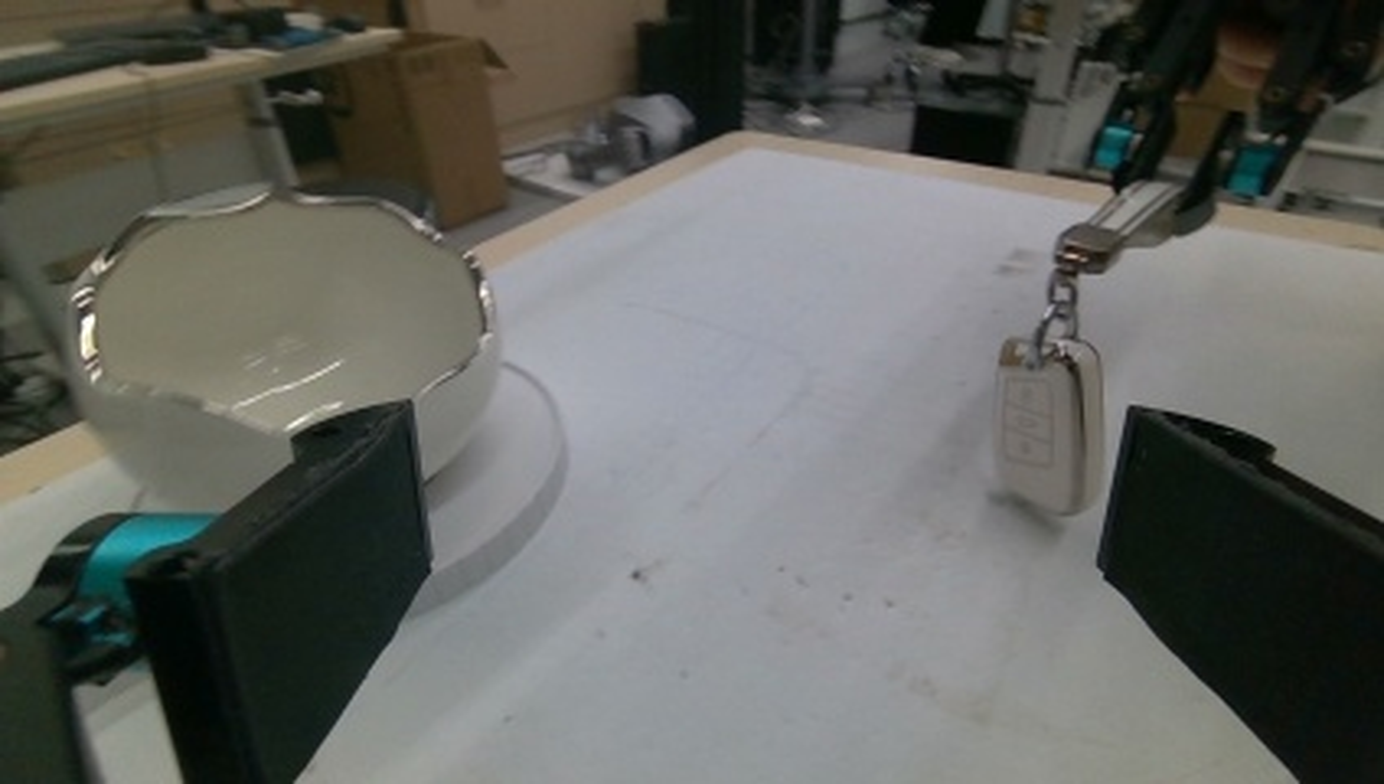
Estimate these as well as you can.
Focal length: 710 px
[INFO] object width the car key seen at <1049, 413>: 3.6cm
